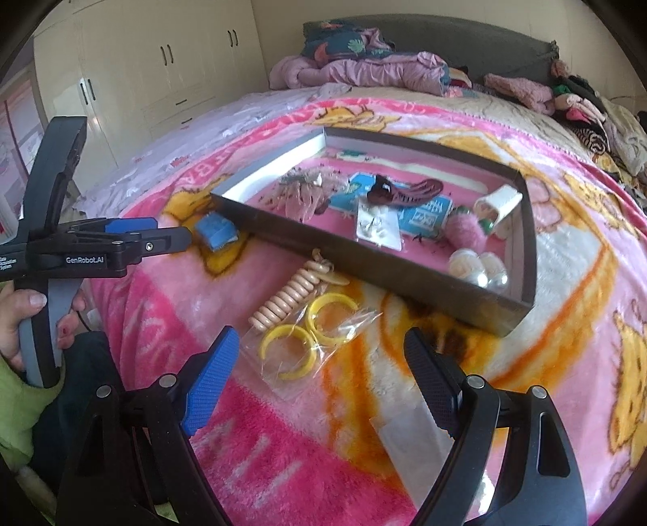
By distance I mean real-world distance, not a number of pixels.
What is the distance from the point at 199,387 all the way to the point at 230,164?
1.370 feet

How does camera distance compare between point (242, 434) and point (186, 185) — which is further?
point (186, 185)

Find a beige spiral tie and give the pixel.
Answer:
(289,297)

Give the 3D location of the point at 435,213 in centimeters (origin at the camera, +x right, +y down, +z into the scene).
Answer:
(11.5, -5.3, 22.8)

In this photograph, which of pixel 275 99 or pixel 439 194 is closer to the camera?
pixel 439 194

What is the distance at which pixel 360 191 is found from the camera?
0.26 metres

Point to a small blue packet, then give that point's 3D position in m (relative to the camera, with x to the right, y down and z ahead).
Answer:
(216, 231), at (-0.099, -0.033, 0.219)

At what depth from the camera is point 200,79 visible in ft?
5.44

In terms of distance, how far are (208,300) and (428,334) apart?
0.18m

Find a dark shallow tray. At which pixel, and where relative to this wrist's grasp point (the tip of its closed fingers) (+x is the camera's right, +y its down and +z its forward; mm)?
[364,259], offset (28, -41, 38)

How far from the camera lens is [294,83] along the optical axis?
49.12 inches

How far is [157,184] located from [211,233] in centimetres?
35.6

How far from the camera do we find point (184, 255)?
24.1 cm

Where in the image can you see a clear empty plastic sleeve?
(409, 445)

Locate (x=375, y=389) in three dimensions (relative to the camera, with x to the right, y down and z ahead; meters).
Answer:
(0.034, 0.077, 0.139)

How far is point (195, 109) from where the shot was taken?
180.0 cm

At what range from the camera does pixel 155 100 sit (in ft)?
4.62

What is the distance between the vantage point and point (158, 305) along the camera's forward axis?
198 mm

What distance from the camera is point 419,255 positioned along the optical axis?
0.644 ft

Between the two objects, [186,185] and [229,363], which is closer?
[229,363]

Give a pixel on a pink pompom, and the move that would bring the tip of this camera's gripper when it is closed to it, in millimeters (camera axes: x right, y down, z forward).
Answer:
(465, 233), offset (111, -62, 40)

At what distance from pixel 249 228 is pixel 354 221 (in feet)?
0.33
